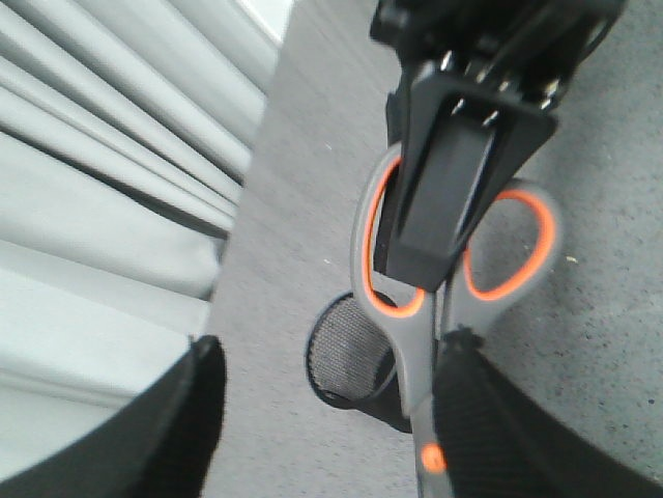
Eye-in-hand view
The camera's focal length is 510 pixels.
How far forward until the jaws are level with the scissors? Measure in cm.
approximately 7.6 cm
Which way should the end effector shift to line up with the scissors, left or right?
right
